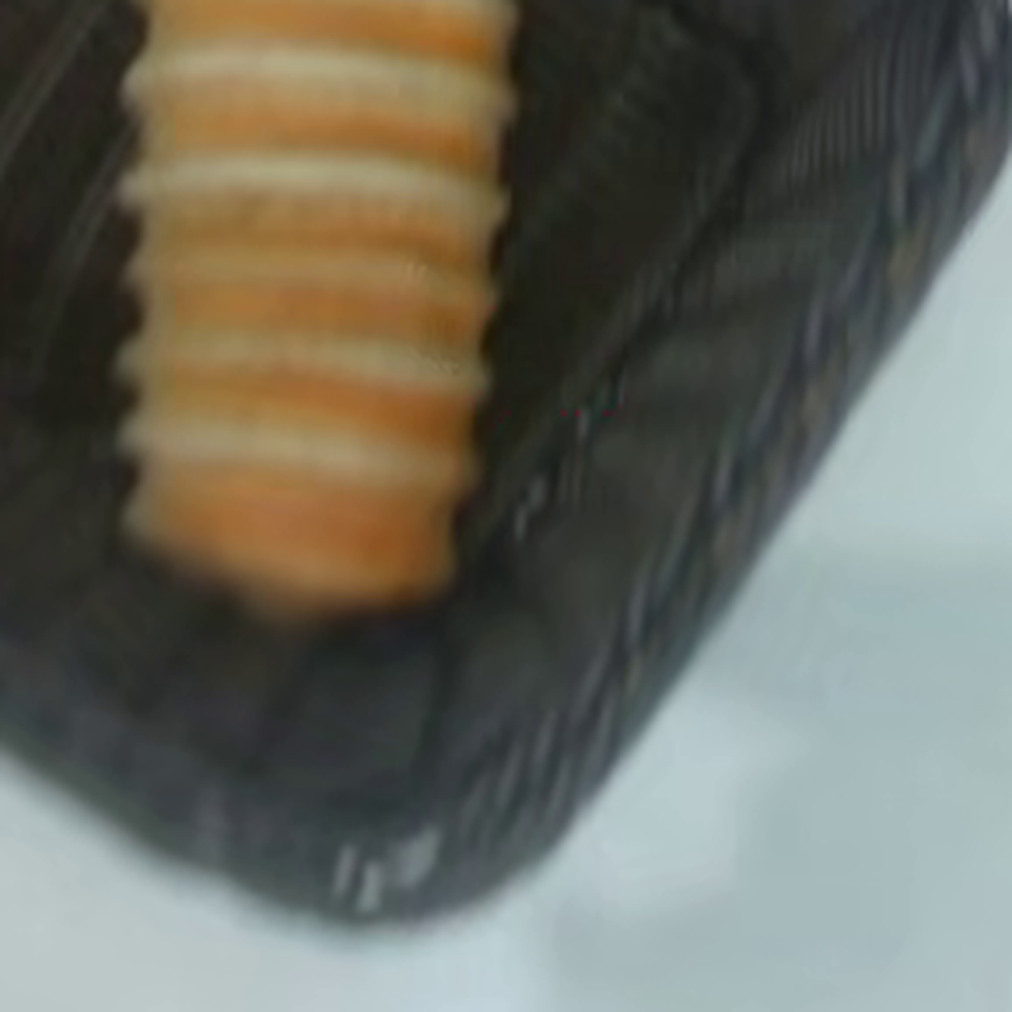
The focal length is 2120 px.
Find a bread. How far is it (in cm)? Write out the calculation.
Position in the image: (316, 89)
Edge pixels: (127, 178), (502, 191)
Apparent size = sqrt((502 - 127)^2 + (191 - 178)^2) = 375 px
Physical size: about 6.2 cm
Depth = focal length * physical size / apparent size = 2120 * 6.2 / 375 = 35.1 cm
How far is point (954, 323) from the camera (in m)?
0.403
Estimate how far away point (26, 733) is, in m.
0.302
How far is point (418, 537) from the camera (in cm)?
35.2
